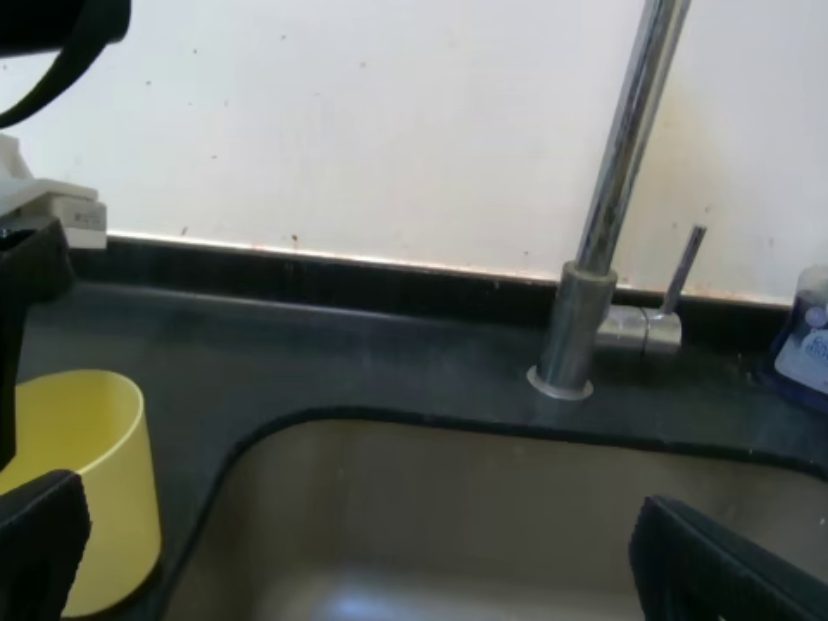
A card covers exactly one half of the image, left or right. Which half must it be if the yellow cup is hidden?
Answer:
Left
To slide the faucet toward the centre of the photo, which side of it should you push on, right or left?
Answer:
Right
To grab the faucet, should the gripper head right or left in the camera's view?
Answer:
Right
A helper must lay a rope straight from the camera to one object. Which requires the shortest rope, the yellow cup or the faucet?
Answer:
The yellow cup
